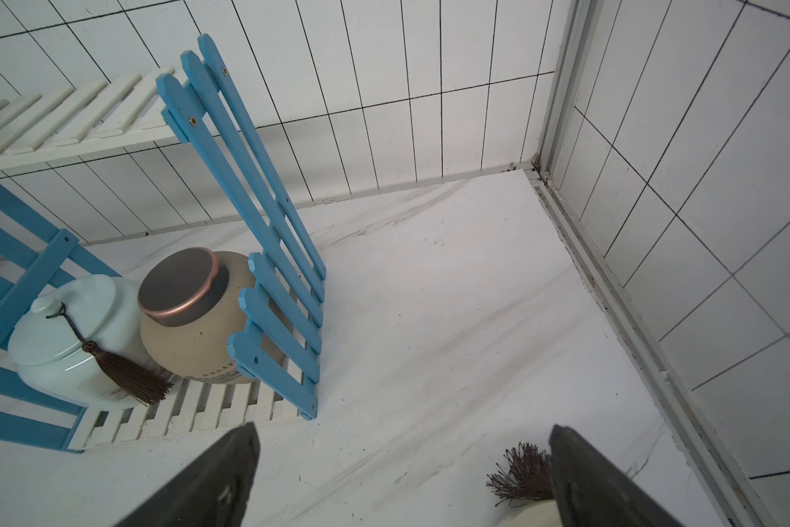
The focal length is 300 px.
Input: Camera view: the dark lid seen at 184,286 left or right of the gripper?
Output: left
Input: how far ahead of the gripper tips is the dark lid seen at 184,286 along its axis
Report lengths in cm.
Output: around 17 cm
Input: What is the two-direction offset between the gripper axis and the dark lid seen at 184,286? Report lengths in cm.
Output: left: 19 cm, then down: 4 cm
